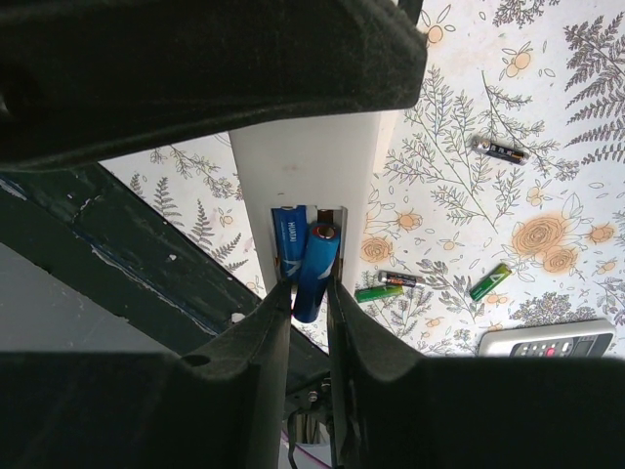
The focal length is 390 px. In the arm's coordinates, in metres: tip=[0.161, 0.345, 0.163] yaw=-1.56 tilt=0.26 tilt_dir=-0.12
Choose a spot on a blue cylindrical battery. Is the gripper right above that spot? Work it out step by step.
Blue cylindrical battery: at (318, 254)
Where the gripper would land: (309, 288)
Gap right in the picture ≈ 0.002 m
Gap up in the picture ≈ 0.028 m
Picture right, in the arm's axes = (cos(yaw), sin(yaw)) = (cos(-1.56), sin(-1.56)) = (0.011, -1.000)
Picture up, in the arm's axes = (-sin(yaw), cos(yaw)) = (1.000, 0.011)
Move = gap right × picture right + gap up × picture up = 0.002 × (0.011, -1.000) + 0.028 × (1.000, 0.011) = (0.028, -0.002) m
Target = tip + move = (0.161, 0.345) + (0.028, -0.002) = (0.189, 0.343) m
Length of the move = √(0.028² + (-0.002)²) = 0.028 m
Lined up (within 0.02 m)? 0.028 ≥ 0.02, so no
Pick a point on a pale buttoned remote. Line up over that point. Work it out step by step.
Pale buttoned remote: at (547, 342)
Where the gripper would land: (309, 288)
Gap right in the picture ≈ 0.248 m
Gap up in the picture ≈ -0.212 m
Picture right, in the arm's axes = (cos(yaw), sin(yaw)) = (cos(-1.56), sin(-1.56)) = (0.011, -1.000)
Picture up, in the arm's axes = (-sin(yaw), cos(yaw)) = (1.000, 0.011)
Move = gap right × picture right + gap up × picture up = 0.248 × (0.011, -1.000) + (-0.212) × (1.000, 0.011) = (-0.209, -0.250) m
Target = tip + move = (0.161, 0.345) + (-0.209, -0.250) = (-0.048, 0.095) m
Length of the move = √((-0.209)² + (-0.250)²) = 0.326 m
Lined up before the move (within 0.02 m)? 0.326 ≥ 0.02, so no
